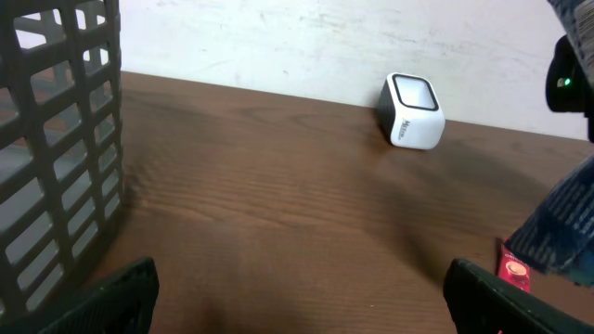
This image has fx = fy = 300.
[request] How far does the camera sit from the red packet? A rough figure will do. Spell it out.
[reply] thirty-two centimetres
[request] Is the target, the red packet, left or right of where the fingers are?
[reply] right
